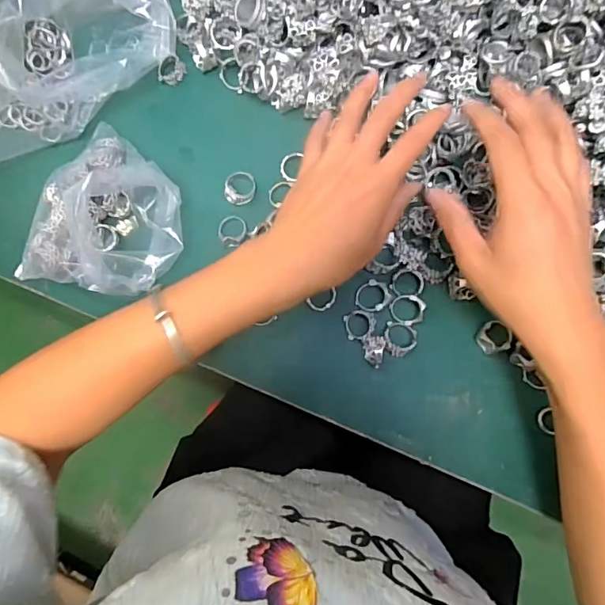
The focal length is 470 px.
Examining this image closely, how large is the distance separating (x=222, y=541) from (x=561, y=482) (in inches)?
8.57

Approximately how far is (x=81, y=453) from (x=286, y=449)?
0.807 meters

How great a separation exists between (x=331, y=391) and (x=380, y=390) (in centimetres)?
3.7

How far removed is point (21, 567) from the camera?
0.682 ft

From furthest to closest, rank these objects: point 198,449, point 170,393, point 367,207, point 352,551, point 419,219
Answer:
point 170,393
point 198,449
point 419,219
point 367,207
point 352,551

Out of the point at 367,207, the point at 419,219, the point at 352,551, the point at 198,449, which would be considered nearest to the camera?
the point at 352,551

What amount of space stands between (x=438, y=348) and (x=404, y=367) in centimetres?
2.9

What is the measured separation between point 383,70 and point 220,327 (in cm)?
23.2

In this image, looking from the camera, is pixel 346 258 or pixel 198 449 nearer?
pixel 346 258

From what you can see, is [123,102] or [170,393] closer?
[123,102]

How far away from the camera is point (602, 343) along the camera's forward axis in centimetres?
26.5

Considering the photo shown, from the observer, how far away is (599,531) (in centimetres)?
28.4

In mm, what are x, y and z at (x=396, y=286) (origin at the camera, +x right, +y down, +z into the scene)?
(70, -12, 368)

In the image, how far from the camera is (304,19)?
13.74 inches

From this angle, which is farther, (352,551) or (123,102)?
(123,102)

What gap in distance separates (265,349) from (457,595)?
19.7 centimetres

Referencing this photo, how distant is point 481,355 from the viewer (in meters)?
0.363

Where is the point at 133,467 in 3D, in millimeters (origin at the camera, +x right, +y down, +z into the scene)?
(-434, 421, 1154)

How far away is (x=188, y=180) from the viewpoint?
14.97 inches

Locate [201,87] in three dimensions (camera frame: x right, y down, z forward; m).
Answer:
(-0.085, -0.178, 0.385)

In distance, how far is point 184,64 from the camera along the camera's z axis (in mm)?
382

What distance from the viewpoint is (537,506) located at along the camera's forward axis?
1.153 ft

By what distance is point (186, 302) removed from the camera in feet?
0.931
